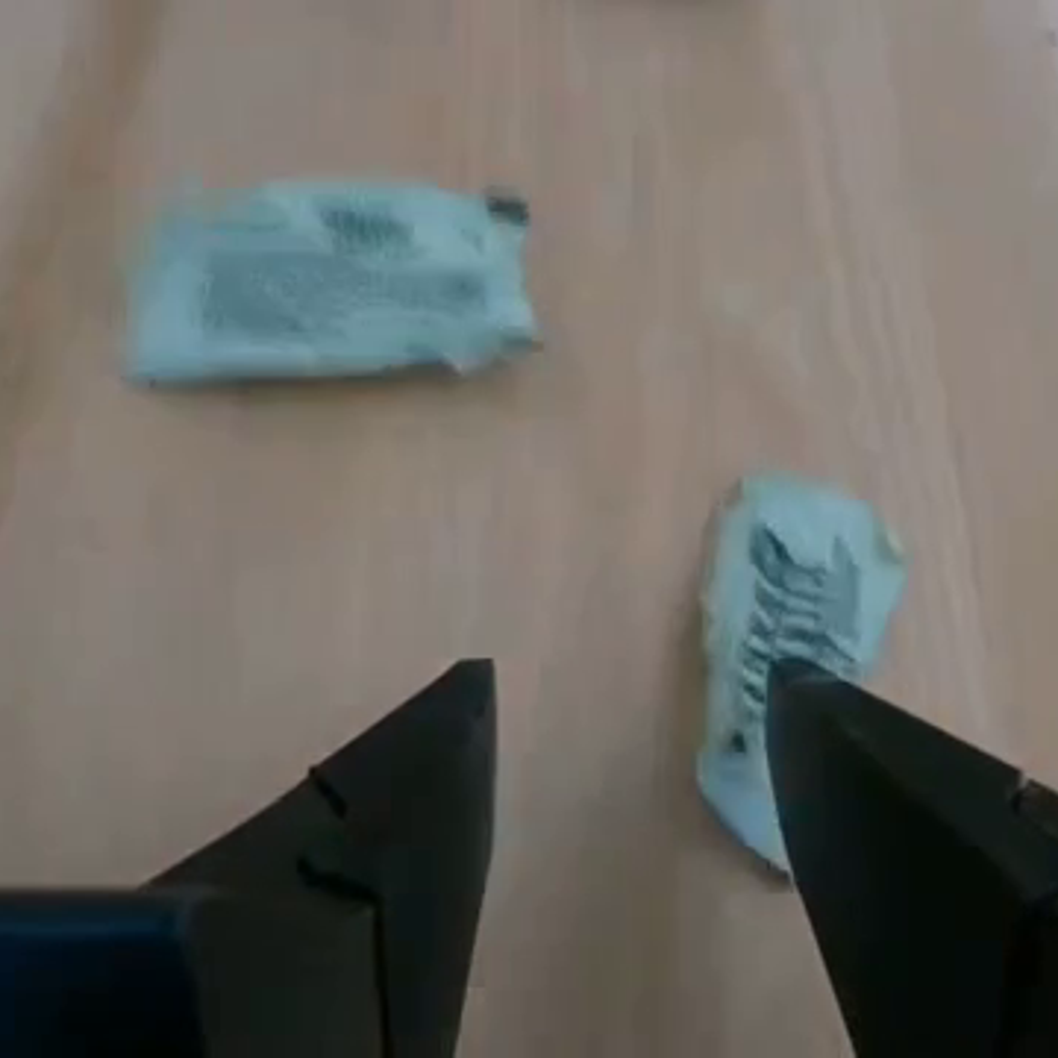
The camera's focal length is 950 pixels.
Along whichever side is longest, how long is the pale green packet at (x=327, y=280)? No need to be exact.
5 cm

